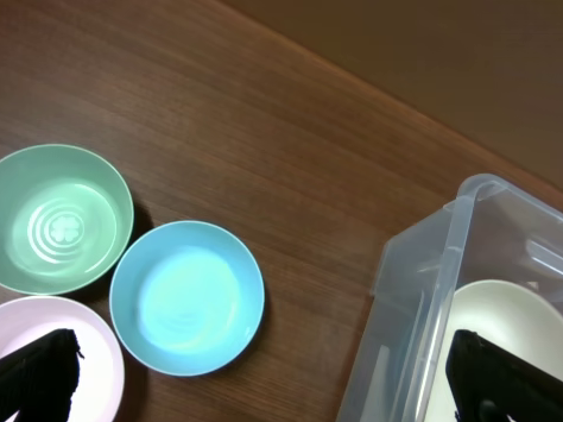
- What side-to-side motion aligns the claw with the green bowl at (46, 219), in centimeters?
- 19.2 cm to the left to line up with the green bowl at (46, 219).
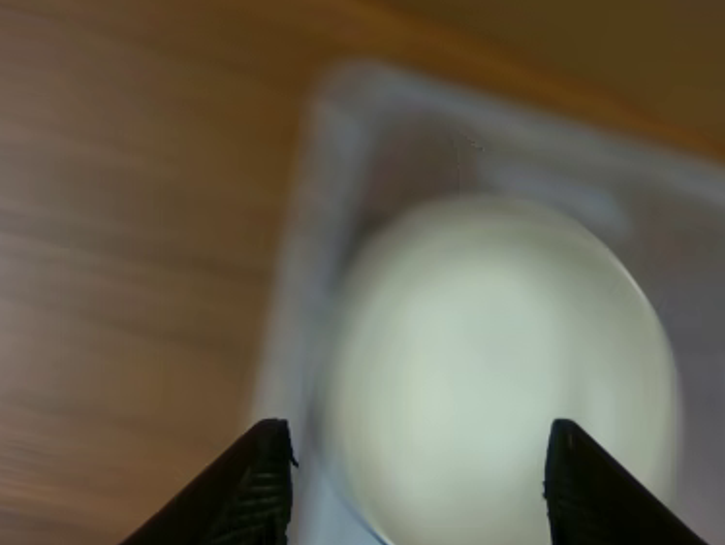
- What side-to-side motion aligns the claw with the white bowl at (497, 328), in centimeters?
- 4.5 cm to the right to line up with the white bowl at (497, 328).
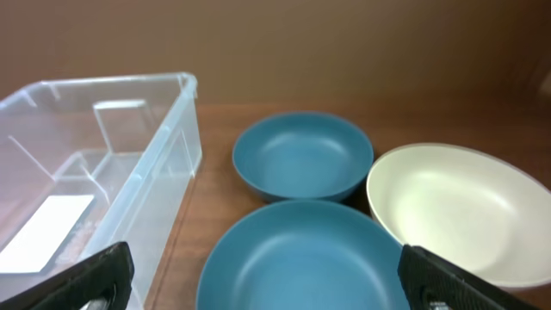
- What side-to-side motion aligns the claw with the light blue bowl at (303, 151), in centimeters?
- 4.9 cm to the right to line up with the light blue bowl at (303, 151).
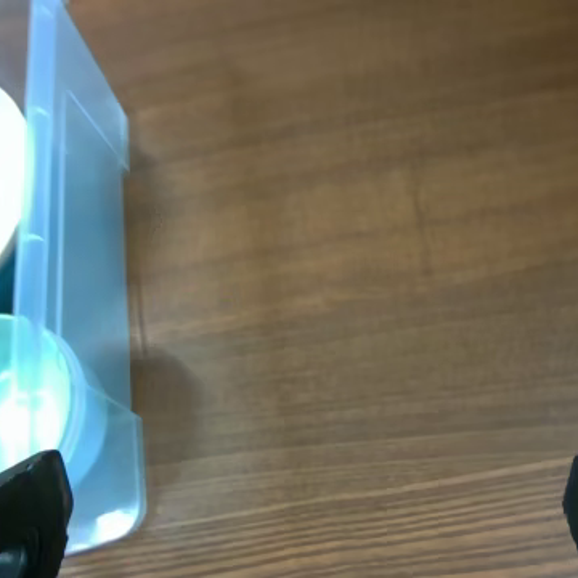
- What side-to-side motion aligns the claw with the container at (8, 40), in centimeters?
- 23.7 cm to the left to line up with the container at (8, 40).
